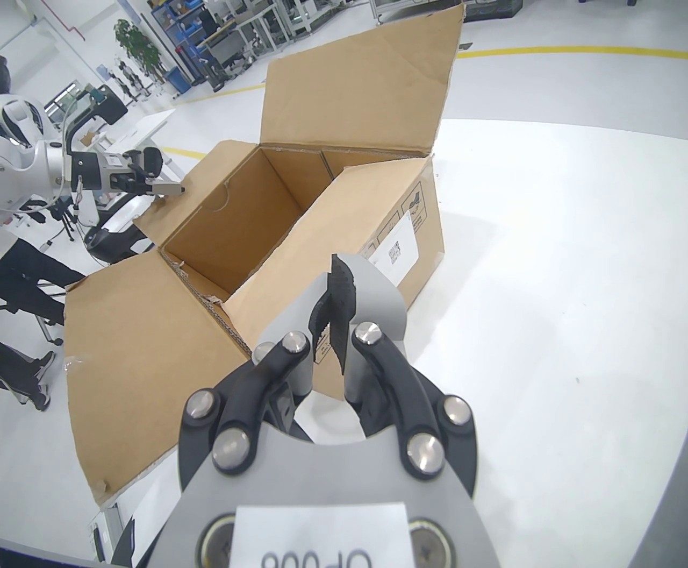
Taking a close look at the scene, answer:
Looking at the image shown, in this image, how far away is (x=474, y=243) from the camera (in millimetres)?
339

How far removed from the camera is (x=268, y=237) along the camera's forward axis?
0.480m

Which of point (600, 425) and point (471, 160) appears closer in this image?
point (600, 425)

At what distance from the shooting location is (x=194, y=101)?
4708 millimetres

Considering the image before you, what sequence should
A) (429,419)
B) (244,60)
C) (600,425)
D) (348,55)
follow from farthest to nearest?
(244,60) > (348,55) > (600,425) > (429,419)

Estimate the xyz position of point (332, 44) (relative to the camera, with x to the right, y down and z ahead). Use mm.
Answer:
(-1, -271, 289)

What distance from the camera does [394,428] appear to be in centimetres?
6.2

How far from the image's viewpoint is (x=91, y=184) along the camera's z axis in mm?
371

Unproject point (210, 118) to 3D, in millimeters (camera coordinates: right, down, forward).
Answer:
(-1740, -2197, 3543)

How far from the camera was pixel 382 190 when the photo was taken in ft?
0.787

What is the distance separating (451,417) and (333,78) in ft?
1.166

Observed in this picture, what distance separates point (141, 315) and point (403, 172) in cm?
28.6

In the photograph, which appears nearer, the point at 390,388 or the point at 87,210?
the point at 390,388

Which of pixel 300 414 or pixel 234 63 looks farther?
pixel 234 63

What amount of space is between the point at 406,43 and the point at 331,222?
0.182 m

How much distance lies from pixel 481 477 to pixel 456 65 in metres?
2.431

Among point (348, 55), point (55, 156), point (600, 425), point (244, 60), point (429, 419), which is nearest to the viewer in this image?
point (429, 419)

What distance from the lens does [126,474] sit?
151mm

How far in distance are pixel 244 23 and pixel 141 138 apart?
422.8 centimetres

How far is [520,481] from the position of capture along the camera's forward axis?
20.3cm

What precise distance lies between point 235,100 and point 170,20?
3.176 meters

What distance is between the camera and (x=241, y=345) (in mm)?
213

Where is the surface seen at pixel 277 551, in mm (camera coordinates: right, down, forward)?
(-10, 48, 41)
